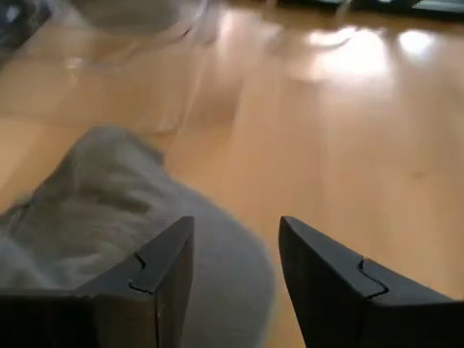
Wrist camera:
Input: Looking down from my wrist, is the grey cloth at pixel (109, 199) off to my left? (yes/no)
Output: Yes.
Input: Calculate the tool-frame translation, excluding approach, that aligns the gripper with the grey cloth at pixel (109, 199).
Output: Left by 76 millimeters; down by 36 millimeters.
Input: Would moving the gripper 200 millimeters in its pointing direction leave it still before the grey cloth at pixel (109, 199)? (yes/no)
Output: No.
